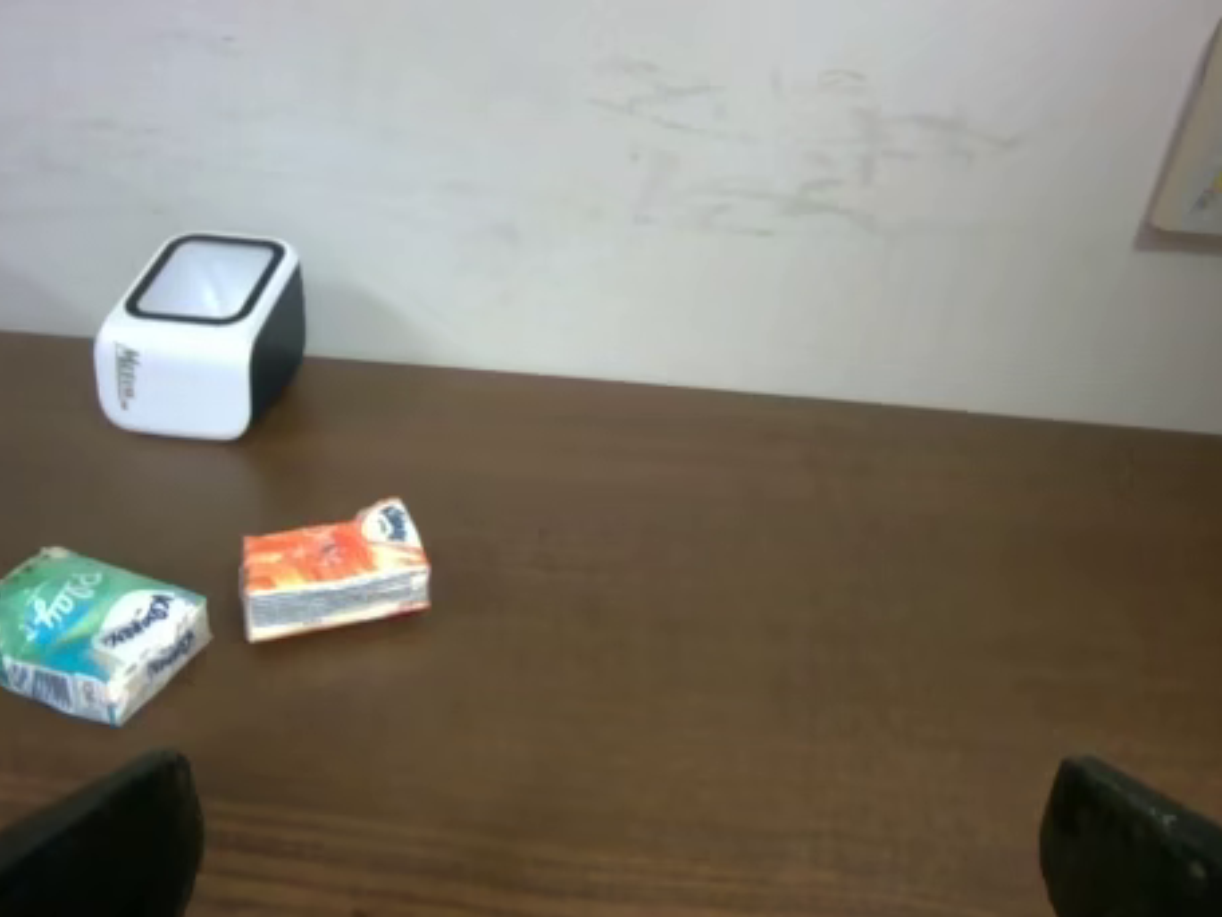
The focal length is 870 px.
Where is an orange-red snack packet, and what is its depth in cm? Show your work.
Pixel: (336, 575)
Edge pixels: (243, 589), (424, 550)
Apparent span = √((424 − 243)² + (589 − 550)²) = 185 px
Actual span ≈ 7.3 cm
Distance = focal length × actual span ÷ apparent span = 870 × 7.3 ÷ 185 = 34.3 cm
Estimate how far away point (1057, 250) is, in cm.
58.1
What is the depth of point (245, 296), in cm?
51.3
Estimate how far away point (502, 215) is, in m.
0.58
